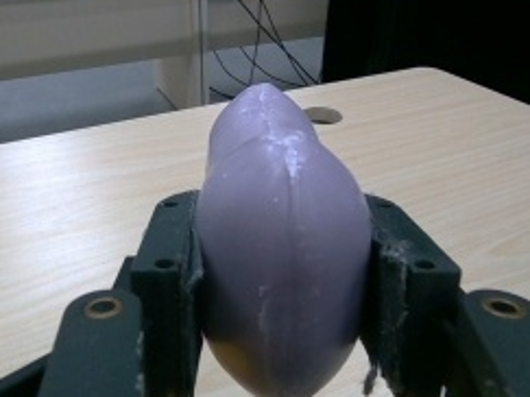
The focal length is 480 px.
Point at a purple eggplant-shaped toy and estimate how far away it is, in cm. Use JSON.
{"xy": [280, 251], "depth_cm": 7.3}
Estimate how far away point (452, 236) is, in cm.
37.2
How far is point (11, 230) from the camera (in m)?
0.375
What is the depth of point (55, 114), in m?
2.411
